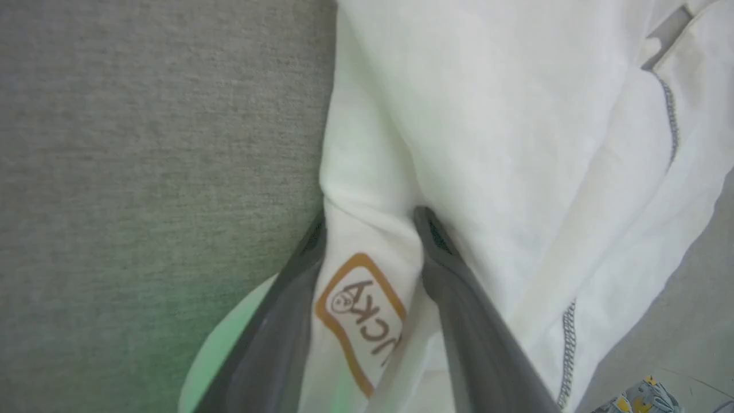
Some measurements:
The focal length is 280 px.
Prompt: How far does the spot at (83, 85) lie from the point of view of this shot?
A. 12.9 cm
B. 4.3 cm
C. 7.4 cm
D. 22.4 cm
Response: C

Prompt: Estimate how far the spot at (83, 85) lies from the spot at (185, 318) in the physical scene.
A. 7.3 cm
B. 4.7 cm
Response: A

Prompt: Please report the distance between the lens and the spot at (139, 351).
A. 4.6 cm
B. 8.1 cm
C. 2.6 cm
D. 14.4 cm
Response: B

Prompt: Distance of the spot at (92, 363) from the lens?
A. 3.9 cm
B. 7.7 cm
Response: B

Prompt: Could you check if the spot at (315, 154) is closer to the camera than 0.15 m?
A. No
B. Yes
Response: B

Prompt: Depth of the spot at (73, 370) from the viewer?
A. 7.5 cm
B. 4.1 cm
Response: A

